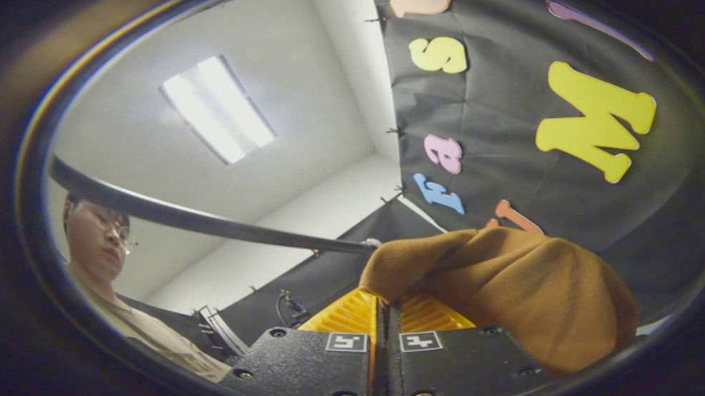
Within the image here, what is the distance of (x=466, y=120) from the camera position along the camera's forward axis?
576 mm

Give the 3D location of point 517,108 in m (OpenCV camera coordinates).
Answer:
(0.395, -0.274, 0.364)

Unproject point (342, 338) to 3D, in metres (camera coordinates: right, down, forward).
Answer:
(-0.006, 0.062, 0.066)

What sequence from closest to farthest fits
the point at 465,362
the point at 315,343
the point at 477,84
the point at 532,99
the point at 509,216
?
the point at 465,362
the point at 315,343
the point at 532,99
the point at 477,84
the point at 509,216

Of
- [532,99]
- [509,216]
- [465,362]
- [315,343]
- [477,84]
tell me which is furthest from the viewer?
[509,216]

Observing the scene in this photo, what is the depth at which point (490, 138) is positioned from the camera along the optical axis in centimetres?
53.5

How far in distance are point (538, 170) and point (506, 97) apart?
25.8 centimetres

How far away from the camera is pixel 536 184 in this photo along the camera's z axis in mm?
462

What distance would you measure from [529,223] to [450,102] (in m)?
0.536

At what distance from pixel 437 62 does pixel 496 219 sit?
0.669 meters

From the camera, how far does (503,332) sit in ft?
0.169

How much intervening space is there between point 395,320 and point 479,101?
2.096 feet

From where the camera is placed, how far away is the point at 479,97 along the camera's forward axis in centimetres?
45.8

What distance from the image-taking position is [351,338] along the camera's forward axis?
0.218ft

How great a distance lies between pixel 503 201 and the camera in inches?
24.23

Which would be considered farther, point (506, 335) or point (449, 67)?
point (449, 67)

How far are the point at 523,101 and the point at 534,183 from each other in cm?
29.8

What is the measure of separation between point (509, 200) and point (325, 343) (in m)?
0.761

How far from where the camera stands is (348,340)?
6.5 centimetres

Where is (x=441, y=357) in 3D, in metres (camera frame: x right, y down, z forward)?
(0.028, 0.062, 0.048)

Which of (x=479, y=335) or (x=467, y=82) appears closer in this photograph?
(x=479, y=335)

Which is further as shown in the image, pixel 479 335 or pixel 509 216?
pixel 509 216

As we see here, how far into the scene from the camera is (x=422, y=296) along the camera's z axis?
0.107 m
